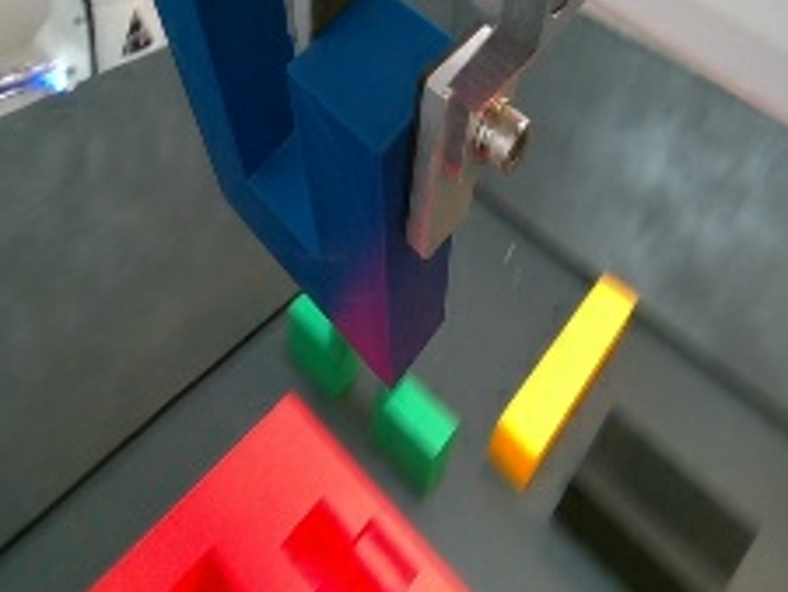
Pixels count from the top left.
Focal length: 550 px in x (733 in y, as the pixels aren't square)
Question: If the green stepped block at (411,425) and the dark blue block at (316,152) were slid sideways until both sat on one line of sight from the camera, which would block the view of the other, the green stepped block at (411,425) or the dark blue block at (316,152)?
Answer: the dark blue block

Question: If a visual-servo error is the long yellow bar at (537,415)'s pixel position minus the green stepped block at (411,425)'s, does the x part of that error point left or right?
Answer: right

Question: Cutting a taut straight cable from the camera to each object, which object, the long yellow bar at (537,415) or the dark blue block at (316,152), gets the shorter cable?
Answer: the dark blue block

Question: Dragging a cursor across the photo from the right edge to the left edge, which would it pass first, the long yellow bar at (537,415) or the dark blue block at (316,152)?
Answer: the long yellow bar

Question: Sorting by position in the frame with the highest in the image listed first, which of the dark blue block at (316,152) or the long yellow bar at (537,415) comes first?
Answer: the dark blue block

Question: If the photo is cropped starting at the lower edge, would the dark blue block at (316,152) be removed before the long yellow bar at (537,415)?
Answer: no

